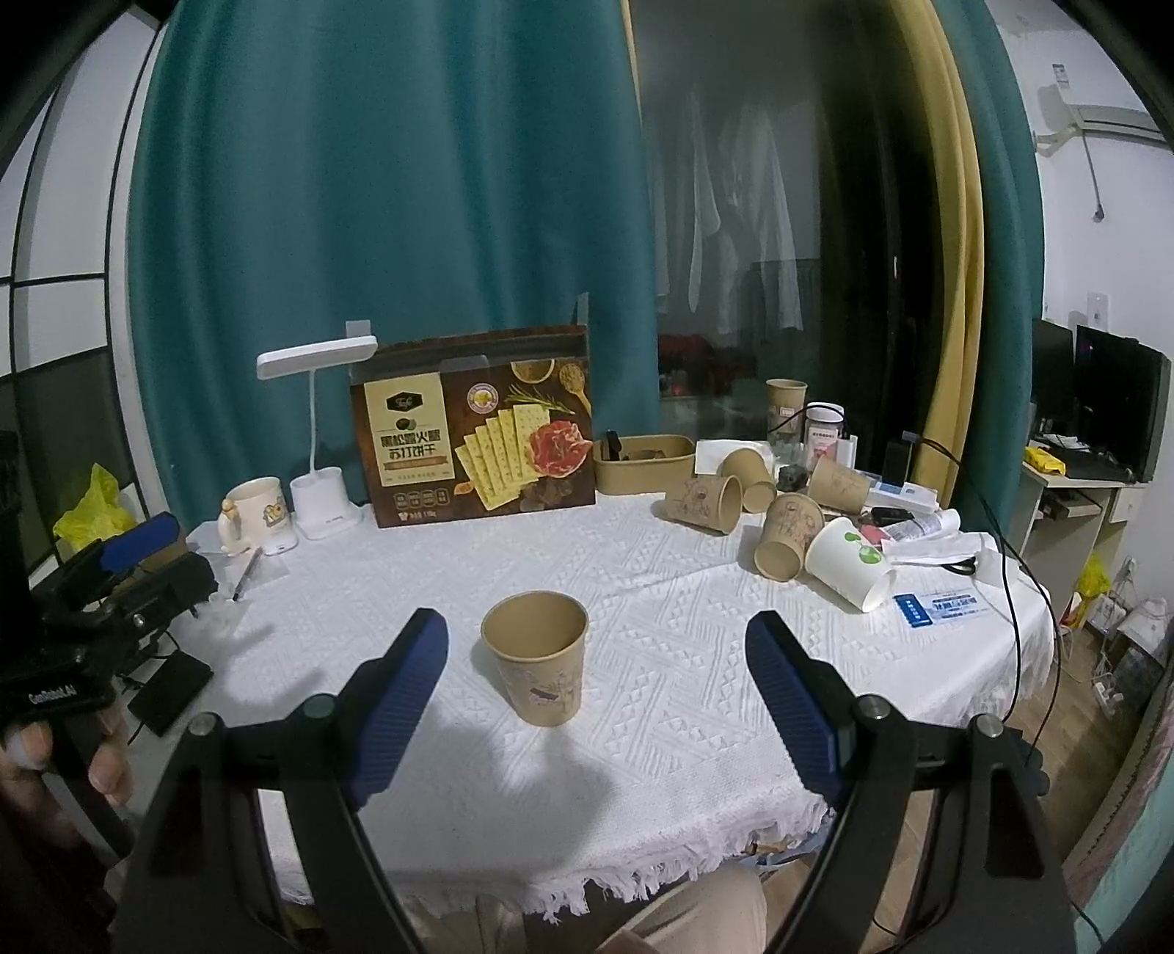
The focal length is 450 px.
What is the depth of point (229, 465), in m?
0.629
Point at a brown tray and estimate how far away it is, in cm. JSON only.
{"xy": [617, 478], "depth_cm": 68.3}
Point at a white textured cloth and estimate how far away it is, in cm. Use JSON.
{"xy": [670, 766], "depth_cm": 26.8}
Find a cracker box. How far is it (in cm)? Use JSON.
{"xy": [470, 425], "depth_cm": 59.0}
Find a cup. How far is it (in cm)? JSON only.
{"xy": [536, 634], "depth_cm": 33.1}
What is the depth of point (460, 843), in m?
0.211
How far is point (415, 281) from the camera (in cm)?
59.9
